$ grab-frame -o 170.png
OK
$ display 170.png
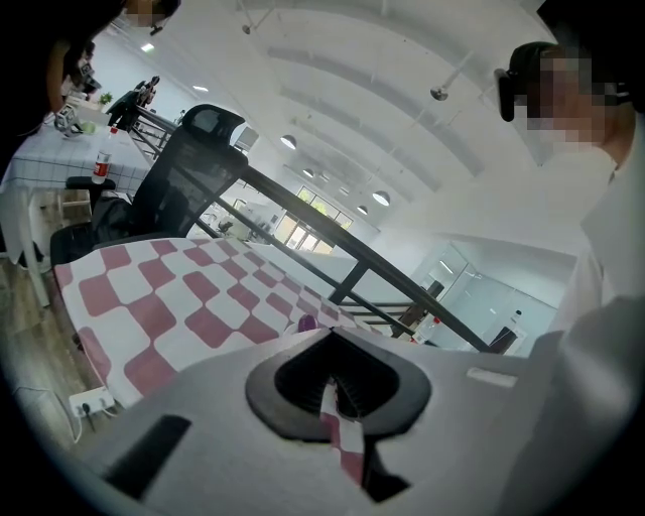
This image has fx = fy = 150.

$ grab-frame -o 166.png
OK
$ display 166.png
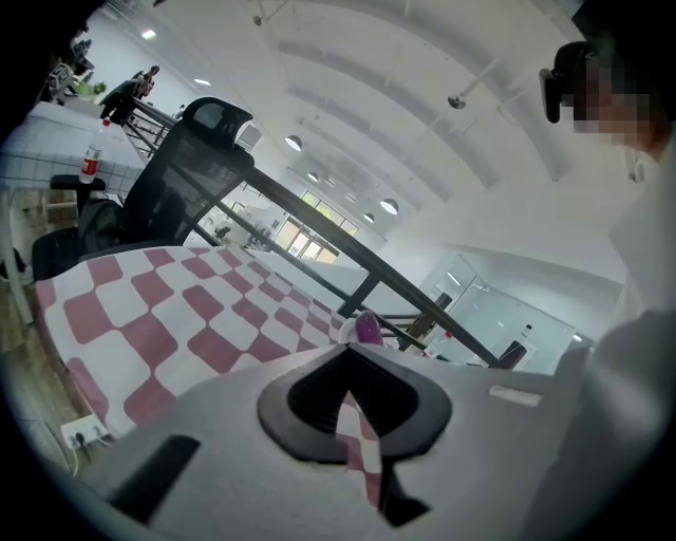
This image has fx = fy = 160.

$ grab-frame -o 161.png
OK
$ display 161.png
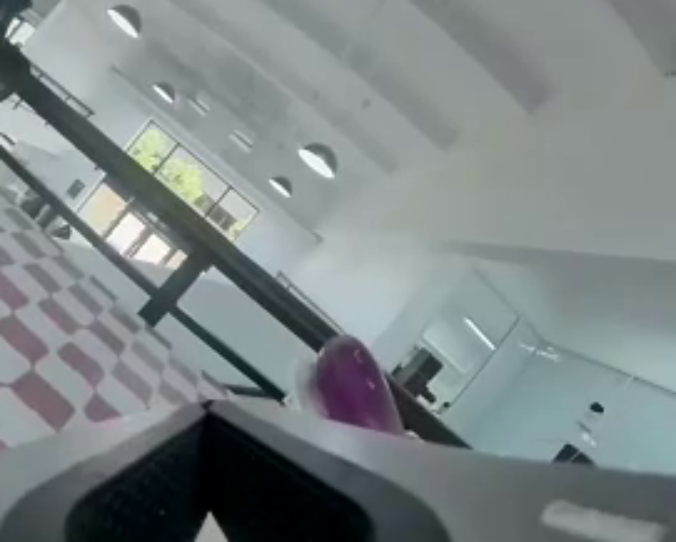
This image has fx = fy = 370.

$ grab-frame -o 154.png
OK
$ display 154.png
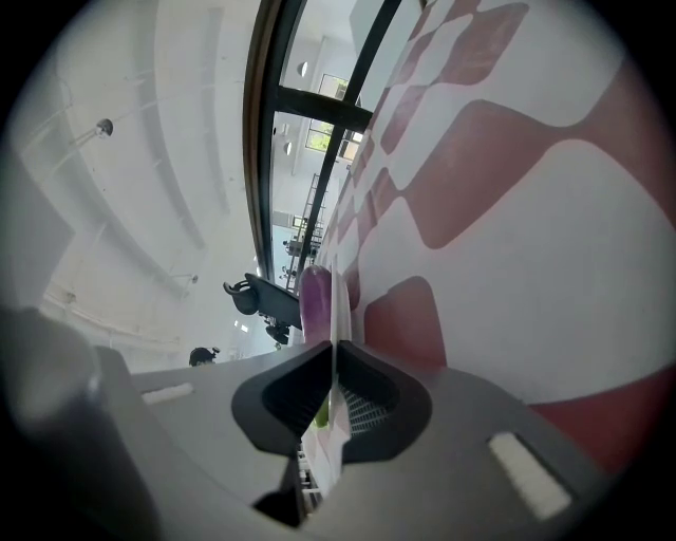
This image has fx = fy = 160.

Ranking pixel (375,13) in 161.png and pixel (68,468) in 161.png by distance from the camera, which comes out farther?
Between pixel (375,13) in 161.png and pixel (68,468) in 161.png, the more distant from the lens is pixel (375,13) in 161.png.

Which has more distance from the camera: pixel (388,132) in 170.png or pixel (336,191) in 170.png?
Of pixel (336,191) in 170.png and pixel (388,132) in 170.png, the one sitting further away is pixel (336,191) in 170.png.

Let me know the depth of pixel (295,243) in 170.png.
The distance from the camera to pixel (295,243) in 170.png is 5.99 m.

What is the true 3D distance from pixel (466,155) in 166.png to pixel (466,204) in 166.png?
A string stretched from pixel (466,155) in 166.png to pixel (466,204) in 166.png would measure 1.15 m.

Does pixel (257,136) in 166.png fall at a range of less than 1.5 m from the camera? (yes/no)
No.

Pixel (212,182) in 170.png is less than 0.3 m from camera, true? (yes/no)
No.

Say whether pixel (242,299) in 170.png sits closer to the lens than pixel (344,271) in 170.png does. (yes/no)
Yes.

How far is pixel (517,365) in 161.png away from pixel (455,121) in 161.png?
Going straight from pixel (517,365) in 161.png to pixel (455,121) in 161.png covers 2.75 m.

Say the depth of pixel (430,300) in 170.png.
Pixel (430,300) in 170.png lies at roughly 0.73 m from the camera.

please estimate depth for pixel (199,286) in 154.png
Pixel (199,286) in 154.png sits 3.11 m from the camera.

